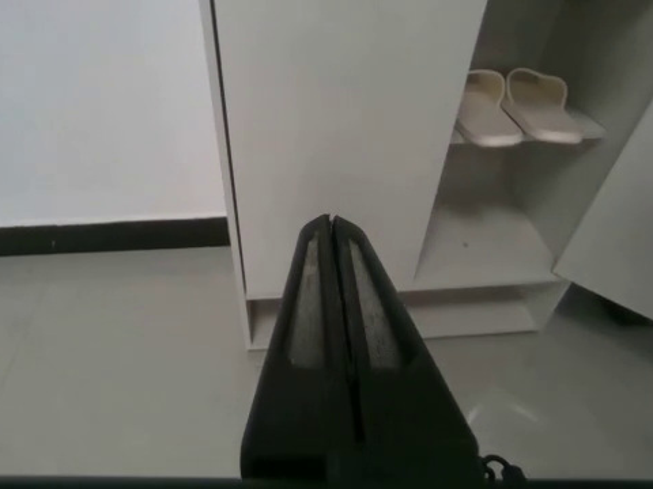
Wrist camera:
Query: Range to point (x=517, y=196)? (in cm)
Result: 80.6 cm or so.
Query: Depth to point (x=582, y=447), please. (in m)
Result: 0.646 m from the camera.
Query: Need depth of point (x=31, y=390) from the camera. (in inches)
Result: Its depth is about 25.3 in.
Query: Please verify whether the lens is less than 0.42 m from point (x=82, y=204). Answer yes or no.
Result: no
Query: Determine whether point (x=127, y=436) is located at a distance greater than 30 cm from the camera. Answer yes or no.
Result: yes
